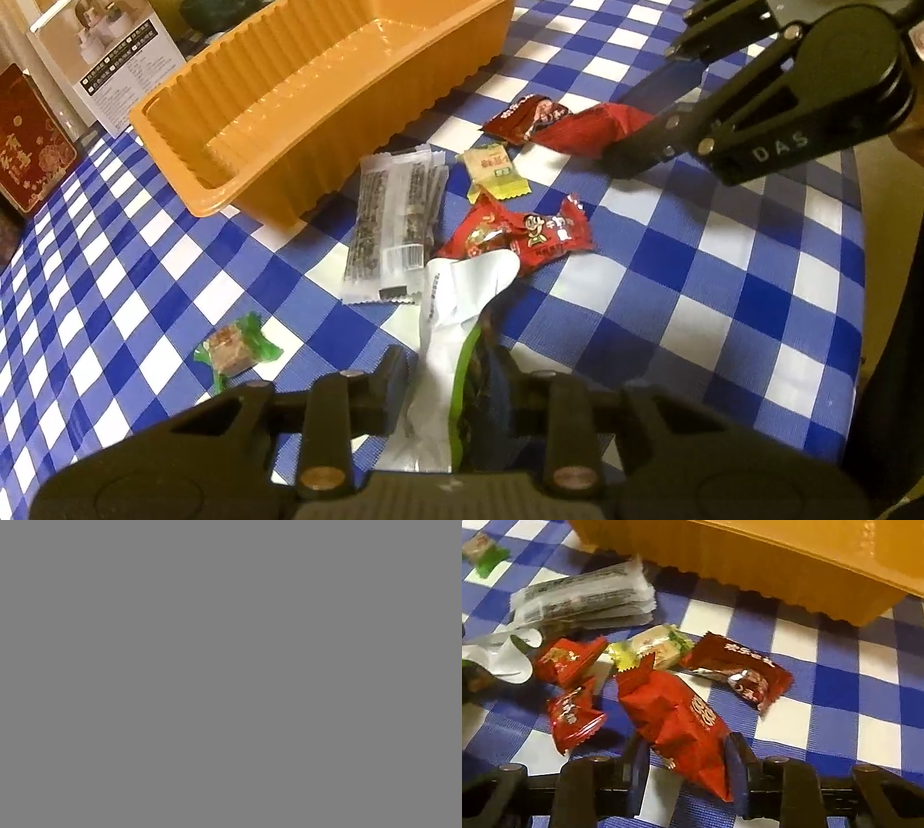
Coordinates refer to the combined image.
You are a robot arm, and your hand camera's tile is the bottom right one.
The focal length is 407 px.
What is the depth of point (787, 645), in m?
0.24
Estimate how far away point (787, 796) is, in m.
0.08
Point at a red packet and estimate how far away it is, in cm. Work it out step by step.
Location: (682, 719)
Opposite edges: (657, 754), (707, 704)
Size in pixels = sqrt((707 - 657)^2 + (754 - 704)^2) = 71 px
True size ≈ 2.6 cm
Distance = focal length * true size / size in pixels = 407 * 2.6 / 71 = 14.9 cm
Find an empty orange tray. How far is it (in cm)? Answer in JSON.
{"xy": [796, 546], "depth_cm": 19.4}
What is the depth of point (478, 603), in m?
0.25
